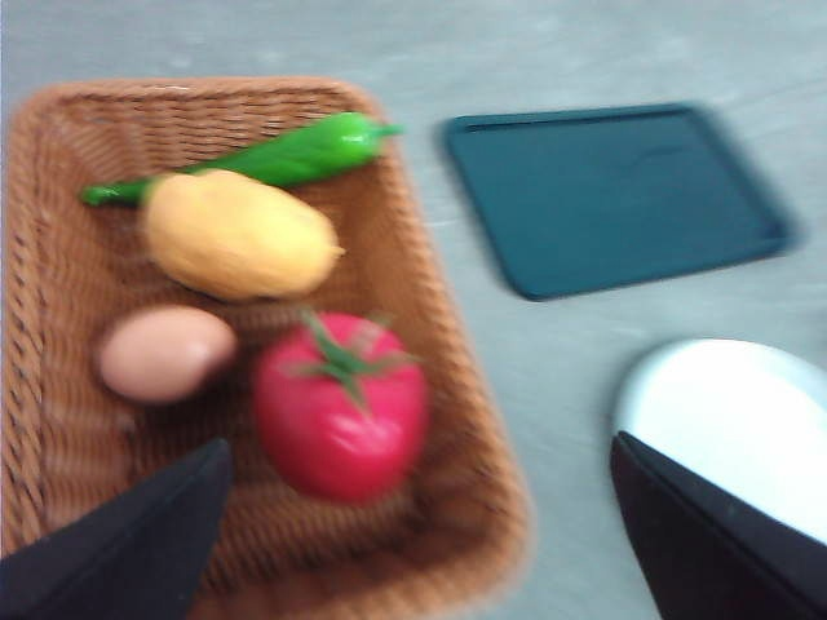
A caption banner slides in from one edge of the photo. From which edge, bottom or top, must it come to cover the tomato near (340, 397) before the green pepper near (343, 141)?
bottom
A caption banner slides in from one edge of the photo. From which edge, bottom or top, must it come to cover the tomato near (340, 397) before the green pepper near (343, 141)?
bottom
If the gripper shifted slightly right, as seen from its camera, would its distance to the green pepper near (343, 141) become smaller or larger?
larger
